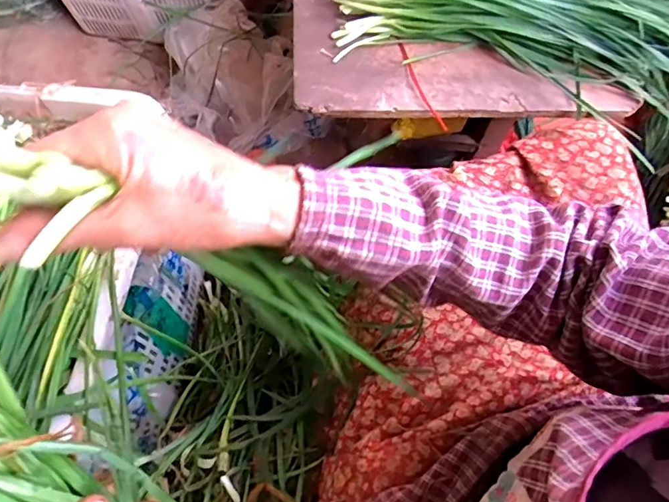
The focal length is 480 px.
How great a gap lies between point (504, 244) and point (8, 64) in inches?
56.75

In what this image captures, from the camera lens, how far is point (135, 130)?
221 mm

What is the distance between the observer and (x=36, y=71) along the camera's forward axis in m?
1.269

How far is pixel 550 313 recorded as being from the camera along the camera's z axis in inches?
12.12

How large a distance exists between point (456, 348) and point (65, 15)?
1413 millimetres

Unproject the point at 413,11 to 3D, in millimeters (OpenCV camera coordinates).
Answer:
(104, -312, 608)

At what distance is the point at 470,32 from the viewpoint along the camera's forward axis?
62.0 cm

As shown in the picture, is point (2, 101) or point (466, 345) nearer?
point (466, 345)

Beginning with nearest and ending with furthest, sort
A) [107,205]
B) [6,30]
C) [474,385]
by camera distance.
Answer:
1. [107,205]
2. [474,385]
3. [6,30]

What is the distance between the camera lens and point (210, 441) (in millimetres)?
605

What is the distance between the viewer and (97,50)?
1.278 m

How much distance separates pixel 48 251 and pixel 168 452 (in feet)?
1.487

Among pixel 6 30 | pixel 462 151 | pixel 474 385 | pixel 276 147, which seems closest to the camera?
pixel 474 385

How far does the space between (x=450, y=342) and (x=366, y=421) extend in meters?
0.111

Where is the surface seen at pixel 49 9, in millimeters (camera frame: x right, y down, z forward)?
(-764, -650, 1305)

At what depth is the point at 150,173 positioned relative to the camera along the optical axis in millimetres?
220

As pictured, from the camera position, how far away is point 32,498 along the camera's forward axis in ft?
0.858

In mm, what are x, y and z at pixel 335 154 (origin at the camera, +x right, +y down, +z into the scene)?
(3, -213, 1053)

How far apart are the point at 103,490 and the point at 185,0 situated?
3.635 ft

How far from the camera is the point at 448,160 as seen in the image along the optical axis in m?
0.917

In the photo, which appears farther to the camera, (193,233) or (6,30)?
(6,30)

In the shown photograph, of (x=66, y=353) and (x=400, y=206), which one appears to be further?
(x=66, y=353)

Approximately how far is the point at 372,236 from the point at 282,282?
0.086 metres
